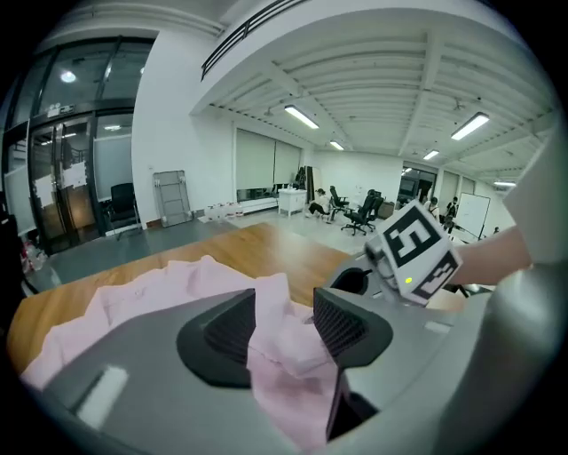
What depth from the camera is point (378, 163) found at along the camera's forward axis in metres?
4.442

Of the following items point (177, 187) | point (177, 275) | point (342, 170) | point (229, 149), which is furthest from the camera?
point (342, 170)

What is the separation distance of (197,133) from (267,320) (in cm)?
361.1

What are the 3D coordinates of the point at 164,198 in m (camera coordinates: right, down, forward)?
(-2.393, -0.537, 2.185)

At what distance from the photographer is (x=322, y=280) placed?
27.6cm

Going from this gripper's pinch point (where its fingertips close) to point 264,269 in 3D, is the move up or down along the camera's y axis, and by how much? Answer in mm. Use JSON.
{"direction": "down", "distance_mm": 51}

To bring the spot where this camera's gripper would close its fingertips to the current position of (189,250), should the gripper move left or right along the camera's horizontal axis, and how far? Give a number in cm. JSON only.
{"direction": "left", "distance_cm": 28.1}

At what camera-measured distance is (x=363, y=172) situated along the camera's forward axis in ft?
16.135

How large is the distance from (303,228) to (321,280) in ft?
10.225

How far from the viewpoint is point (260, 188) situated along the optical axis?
450.7cm

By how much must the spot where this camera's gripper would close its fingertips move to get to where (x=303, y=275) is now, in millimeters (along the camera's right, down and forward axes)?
(41, 62, 180)

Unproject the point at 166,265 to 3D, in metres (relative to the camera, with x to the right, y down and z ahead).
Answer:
(-0.292, 0.102, 0.268)

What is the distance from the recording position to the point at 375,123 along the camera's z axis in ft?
7.774

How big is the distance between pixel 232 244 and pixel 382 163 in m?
6.274

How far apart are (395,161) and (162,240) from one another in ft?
24.209

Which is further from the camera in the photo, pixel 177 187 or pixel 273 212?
pixel 273 212

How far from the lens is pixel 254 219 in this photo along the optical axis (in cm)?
375.8

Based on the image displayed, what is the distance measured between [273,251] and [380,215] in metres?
5.823

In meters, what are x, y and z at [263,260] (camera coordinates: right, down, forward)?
(-0.049, 0.092, 0.336)

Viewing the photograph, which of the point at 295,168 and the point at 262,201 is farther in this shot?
the point at 295,168

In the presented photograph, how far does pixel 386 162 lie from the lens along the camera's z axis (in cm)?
424.1

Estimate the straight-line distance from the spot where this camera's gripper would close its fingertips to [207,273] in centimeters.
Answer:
23.0

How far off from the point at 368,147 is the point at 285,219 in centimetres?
457.1

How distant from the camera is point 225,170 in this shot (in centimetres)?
320.6

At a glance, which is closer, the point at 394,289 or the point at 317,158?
the point at 394,289

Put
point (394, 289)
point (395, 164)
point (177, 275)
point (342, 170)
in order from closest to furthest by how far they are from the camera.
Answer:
1. point (394, 289)
2. point (177, 275)
3. point (395, 164)
4. point (342, 170)

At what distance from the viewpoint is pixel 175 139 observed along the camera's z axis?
6.740 feet
